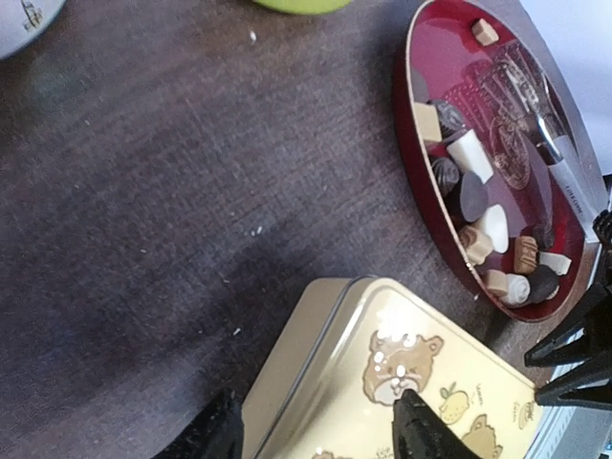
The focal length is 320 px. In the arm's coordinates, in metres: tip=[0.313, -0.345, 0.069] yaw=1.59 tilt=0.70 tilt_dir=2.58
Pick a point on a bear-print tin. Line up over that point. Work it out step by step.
Bear-print tin: pixel (360, 341)
Going straight down, the gripper lands at: (305, 397)
Gap right in the image ~ 0.019 m
Gap up in the image ~ 0.019 m
Image right, in the arm's axes = (cos(yaw), sin(yaw)) = (cos(1.59), sin(1.59)) = (-0.019, 1.000)
Image up, in the arm's axes = (-sin(yaw), cos(yaw)) = (-1.000, -0.019)
Move = gap right * image right + gap up * image up = 0.019 * (-0.019, 1.000) + 0.019 * (-1.000, -0.019) = (-0.019, 0.019) m
New position = tip + move = (0.313, -0.345) + (-0.019, 0.019) = (0.294, -0.326) m
Distance to move = sqrt((-0.019)**2 + 0.019**2) = 0.027 m
Lined up before the move (within 0.02 m)? 0.027 >= 0.02, so no
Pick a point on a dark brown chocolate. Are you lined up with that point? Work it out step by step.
Dark brown chocolate: pixel (447, 172)
Going straight down, the gripper lands at: (305, 397)
Gap right in the image ~ 0.103 m
Gap up in the image ~ 0.106 m
Image right, in the arm's axes = (cos(yaw), sin(yaw)) = (cos(1.59), sin(1.59)) = (-0.019, 1.000)
Image up, in the arm's axes = (-sin(yaw), cos(yaw)) = (-1.000, -0.019)
Move = gap right * image right + gap up * image up = 0.103 * (-0.019, 1.000) + 0.106 * (-1.000, -0.019) = (-0.108, 0.101) m
New position = tip + move = (0.313, -0.345) + (-0.108, 0.101) = (0.205, -0.244) m
Distance to move = sqrt((-0.108)**2 + 0.101**2) = 0.148 m
Lined up (within 0.02 m)? 0.148 >= 0.02, so no
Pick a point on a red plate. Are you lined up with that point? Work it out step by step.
Red plate: pixel (451, 64)
Going straight down, the gripper lands at: (305, 397)
Gap right in the image ~ 0.147 m
Gap up in the image ~ 0.218 m
Image right, in the arm's axes = (cos(yaw), sin(yaw)) = (cos(1.59), sin(1.59)) = (-0.019, 1.000)
Image up, in the arm's axes = (-sin(yaw), cos(yaw)) = (-1.000, -0.019)
Move = gap right * image right + gap up * image up = 0.147 * (-0.019, 1.000) + 0.218 * (-1.000, -0.019) = (-0.221, 0.143) m
New position = tip + move = (0.313, -0.345) + (-0.221, 0.143) = (0.092, -0.202) m
Distance to move = sqrt((-0.221)**2 + 0.143**2) = 0.263 m
Lined up (within 0.02 m)? 0.263 >= 0.02, so no
